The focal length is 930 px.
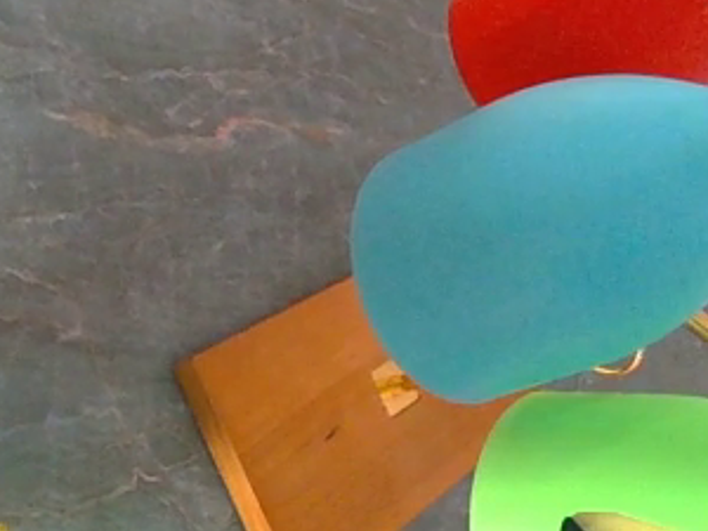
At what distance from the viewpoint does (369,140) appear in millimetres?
551

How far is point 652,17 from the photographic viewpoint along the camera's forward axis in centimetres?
29.1

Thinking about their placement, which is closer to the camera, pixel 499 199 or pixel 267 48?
pixel 499 199

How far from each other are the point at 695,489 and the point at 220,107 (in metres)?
0.32

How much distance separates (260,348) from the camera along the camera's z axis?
43.3cm

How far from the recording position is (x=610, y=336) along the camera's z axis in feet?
0.79

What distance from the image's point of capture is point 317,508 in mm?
430

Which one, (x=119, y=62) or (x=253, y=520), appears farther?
(x=119, y=62)

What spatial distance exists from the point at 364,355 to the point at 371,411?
0.03 m

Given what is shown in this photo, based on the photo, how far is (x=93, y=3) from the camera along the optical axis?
446mm

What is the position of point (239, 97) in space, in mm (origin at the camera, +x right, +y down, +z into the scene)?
(-62, -90, 493)

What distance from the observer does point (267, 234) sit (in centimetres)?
48.0

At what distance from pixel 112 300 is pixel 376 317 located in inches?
7.33

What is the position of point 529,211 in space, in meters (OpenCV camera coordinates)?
(0.043, -0.014, 0.234)

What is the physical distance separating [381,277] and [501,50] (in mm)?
105

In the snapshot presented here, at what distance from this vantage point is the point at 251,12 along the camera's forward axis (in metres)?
0.52

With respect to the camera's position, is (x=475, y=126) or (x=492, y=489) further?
(x=492, y=489)

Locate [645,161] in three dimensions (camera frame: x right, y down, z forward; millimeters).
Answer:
(68, -25, 222)

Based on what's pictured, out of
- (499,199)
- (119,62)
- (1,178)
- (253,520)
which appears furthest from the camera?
(119,62)

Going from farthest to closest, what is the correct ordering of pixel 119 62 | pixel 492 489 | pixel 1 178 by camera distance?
pixel 119 62 → pixel 1 178 → pixel 492 489

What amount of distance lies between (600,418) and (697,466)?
0.103 ft

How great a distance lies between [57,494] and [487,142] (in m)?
0.23

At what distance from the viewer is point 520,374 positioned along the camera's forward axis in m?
0.26
